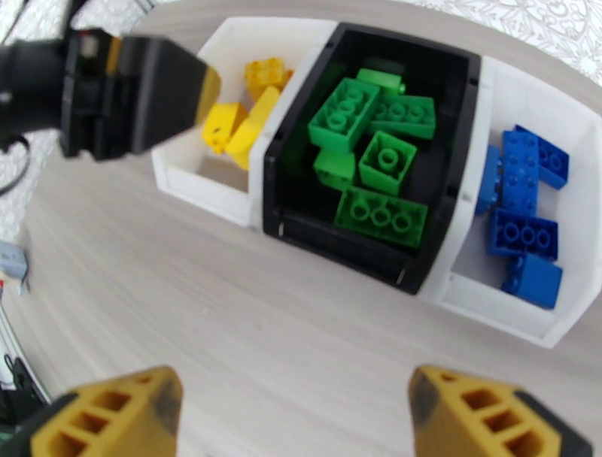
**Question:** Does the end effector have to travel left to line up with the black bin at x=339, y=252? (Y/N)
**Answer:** N

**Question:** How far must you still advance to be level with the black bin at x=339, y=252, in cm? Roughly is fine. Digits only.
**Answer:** 12

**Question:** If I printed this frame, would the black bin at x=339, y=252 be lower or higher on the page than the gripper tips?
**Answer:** higher

